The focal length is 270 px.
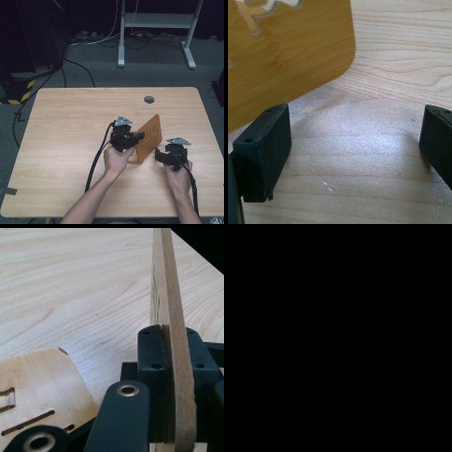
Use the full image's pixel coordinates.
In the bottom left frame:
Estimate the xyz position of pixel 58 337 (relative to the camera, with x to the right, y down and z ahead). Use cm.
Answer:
(-4.5, -0.2, 23.6)

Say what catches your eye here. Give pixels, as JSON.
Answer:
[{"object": "thin wooden panel", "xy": [172, 369]}]

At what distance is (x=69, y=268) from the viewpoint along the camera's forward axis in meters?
0.296

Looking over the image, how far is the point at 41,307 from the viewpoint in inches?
9.86

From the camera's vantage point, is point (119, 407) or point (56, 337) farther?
point (56, 337)

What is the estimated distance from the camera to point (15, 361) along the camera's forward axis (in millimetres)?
203

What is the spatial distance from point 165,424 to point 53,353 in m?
0.147

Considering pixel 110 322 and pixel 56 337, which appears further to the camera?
pixel 110 322

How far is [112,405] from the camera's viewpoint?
0.068m

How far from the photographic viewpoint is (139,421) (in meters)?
0.061

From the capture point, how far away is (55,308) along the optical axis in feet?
0.835

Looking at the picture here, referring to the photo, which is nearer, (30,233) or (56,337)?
(56,337)

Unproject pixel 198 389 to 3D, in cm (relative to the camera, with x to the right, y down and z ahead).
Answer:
(2.6, 1.5, 7.8)

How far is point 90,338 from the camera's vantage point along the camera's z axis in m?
0.245

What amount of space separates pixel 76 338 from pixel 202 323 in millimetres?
156

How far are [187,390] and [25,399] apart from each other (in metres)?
0.144

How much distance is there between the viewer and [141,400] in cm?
6.9

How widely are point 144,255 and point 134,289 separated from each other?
0.075 meters
